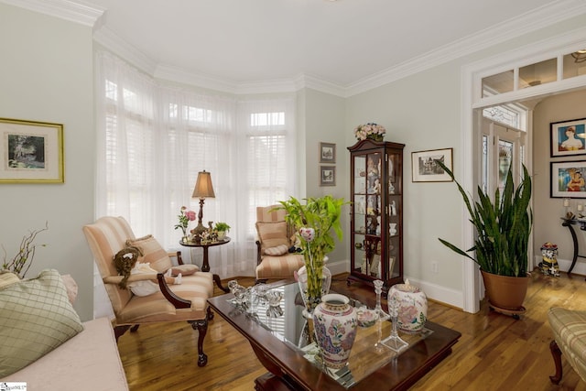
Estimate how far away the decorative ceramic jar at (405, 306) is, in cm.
146.1
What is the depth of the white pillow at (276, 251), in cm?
342.0
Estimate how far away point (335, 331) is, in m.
1.227
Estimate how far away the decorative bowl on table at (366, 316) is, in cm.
157.3
